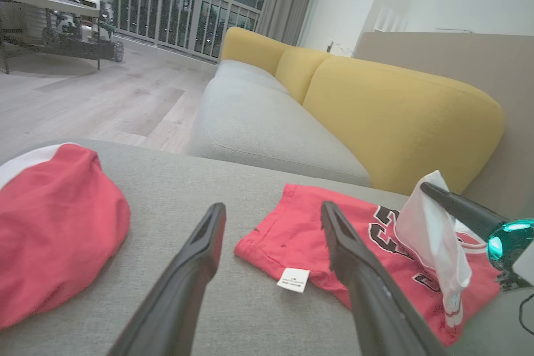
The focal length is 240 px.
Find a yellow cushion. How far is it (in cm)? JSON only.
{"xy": [301, 60], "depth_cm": 190.9}
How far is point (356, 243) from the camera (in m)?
0.080
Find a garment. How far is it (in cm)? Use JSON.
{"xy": [285, 243], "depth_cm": 29.3}
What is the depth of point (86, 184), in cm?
23.2
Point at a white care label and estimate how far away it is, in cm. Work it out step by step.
Pixel: (292, 282)
Edge pixels: (282, 275), (306, 282)
Apparent span = √((306 - 282)² + (282 - 275)²) = 25 px
Real span ≈ 2.5 cm
Depth = focal length · real span / apparent span = 240 · 2.5 / 25 = 24.0 cm
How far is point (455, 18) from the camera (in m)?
1.306
